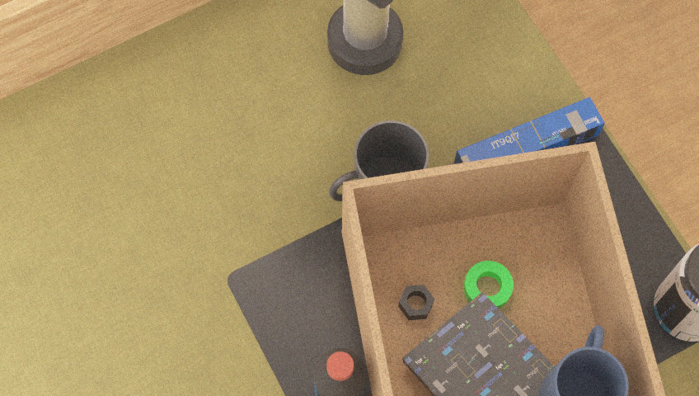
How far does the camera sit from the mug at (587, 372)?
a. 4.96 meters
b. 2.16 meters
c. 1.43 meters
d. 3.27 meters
c
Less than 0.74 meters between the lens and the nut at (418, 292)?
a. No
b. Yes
a
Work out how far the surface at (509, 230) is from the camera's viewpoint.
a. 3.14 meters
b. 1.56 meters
b
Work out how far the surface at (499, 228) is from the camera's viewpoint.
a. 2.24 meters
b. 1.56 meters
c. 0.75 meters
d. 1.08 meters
b
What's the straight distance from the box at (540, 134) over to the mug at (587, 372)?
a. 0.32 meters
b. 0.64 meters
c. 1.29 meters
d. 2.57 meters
a
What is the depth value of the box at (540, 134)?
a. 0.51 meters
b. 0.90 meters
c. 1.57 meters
c
